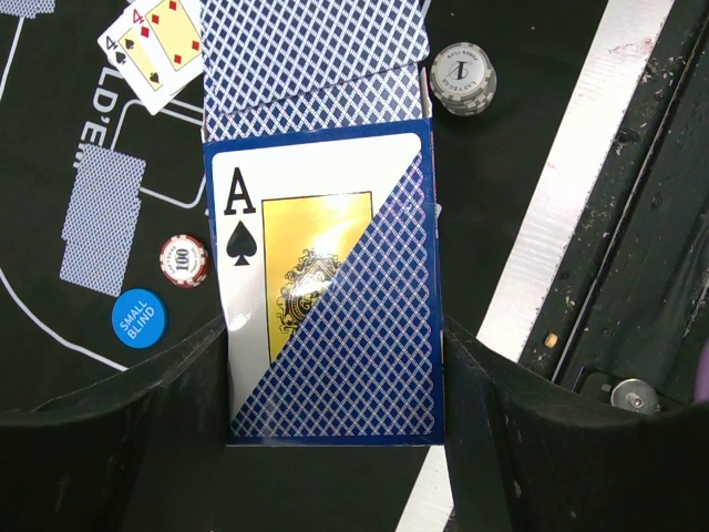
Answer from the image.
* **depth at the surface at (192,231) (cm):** 36
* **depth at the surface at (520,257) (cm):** 32
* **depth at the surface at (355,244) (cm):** 12
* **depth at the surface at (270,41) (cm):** 12
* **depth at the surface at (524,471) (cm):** 7
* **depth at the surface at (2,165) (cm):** 39
